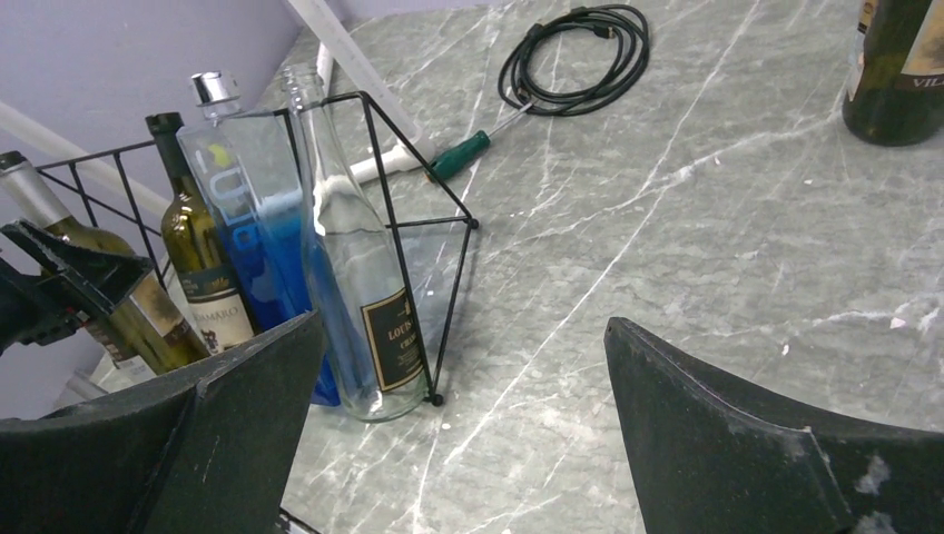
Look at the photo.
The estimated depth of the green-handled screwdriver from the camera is 56.9 cm.
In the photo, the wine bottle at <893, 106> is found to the right of the gripper.
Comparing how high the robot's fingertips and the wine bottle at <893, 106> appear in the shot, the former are lower.
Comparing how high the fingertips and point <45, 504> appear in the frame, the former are higher.
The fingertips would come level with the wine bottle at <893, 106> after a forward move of 24.7 cm.
